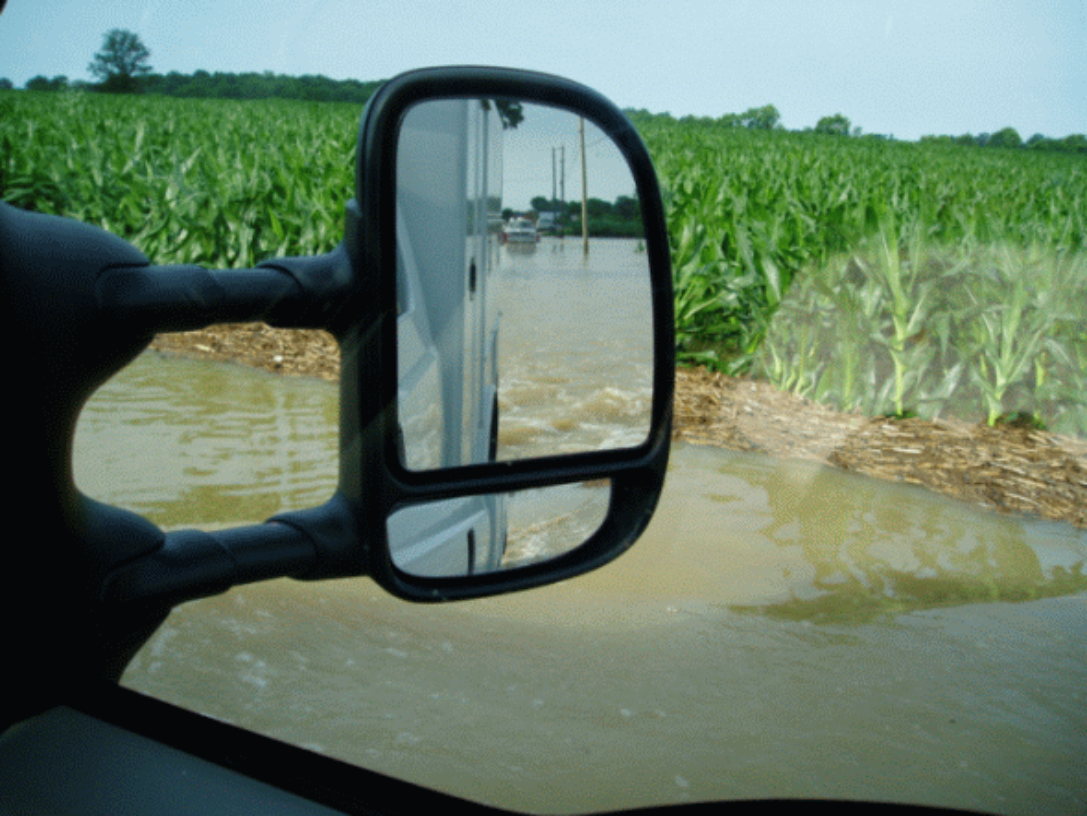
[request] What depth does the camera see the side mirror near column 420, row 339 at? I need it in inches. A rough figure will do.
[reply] 40 in or so.
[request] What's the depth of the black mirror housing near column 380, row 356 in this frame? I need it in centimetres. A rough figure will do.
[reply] Around 83 cm.
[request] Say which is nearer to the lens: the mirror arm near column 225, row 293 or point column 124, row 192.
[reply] The nearer one is the mirror arm near column 225, row 293.
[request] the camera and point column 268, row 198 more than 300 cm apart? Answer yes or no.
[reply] no
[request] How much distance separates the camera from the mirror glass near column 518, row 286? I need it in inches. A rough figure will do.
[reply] That's 45 in.
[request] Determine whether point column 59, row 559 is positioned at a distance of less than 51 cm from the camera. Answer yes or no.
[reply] no
